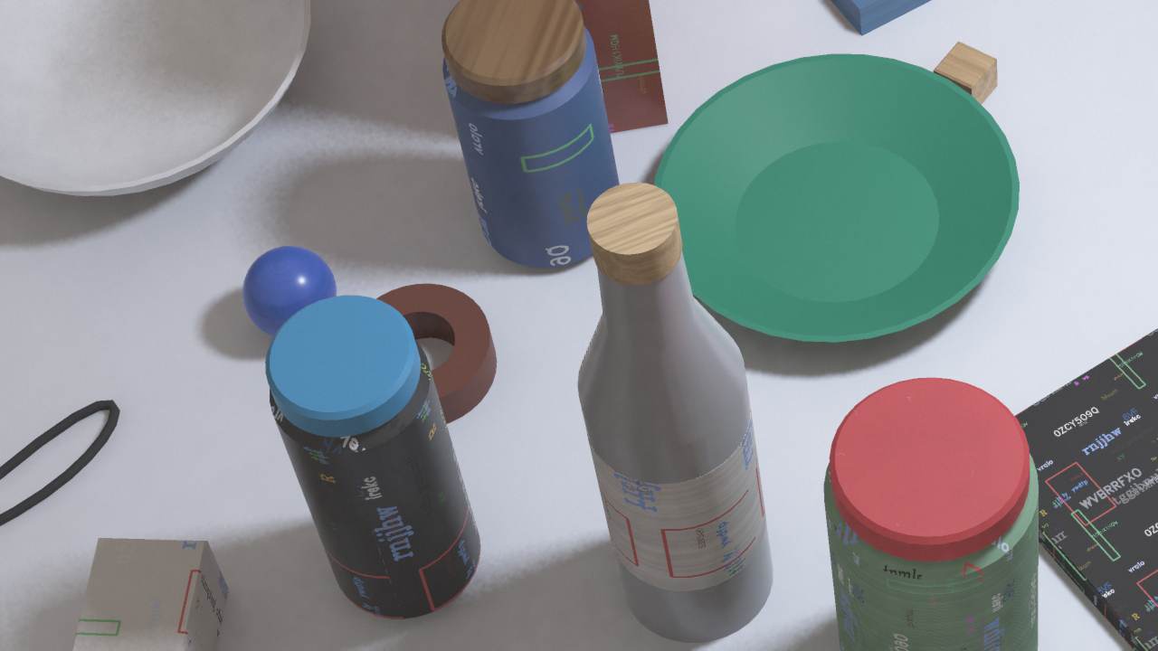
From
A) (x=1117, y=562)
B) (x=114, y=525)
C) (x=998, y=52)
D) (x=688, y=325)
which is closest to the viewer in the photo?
(x=688, y=325)

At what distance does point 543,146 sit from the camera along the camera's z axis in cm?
115.3

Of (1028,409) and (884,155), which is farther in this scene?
(884,155)

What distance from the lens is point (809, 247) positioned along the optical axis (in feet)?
3.97

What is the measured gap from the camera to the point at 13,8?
1.32 meters

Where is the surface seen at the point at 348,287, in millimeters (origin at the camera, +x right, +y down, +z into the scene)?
(-99, -16, 1233)

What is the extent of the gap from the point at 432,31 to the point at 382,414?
0.34 m

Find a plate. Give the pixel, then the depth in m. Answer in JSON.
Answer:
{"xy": [840, 196], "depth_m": 1.223}

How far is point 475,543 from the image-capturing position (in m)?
1.13

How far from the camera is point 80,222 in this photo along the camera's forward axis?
1274mm

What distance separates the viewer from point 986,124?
1212mm

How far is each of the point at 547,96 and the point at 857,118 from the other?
168mm

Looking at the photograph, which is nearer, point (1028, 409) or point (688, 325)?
point (688, 325)

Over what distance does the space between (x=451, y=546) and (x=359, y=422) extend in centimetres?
10.3

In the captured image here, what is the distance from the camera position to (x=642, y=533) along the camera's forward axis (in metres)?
1.05

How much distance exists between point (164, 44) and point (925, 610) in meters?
0.51

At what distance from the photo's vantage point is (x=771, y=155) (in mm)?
1239

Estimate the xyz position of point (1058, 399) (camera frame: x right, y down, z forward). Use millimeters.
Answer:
(192, 29, 1141)

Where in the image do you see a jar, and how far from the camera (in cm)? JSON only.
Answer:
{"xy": [529, 124], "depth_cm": 114.1}
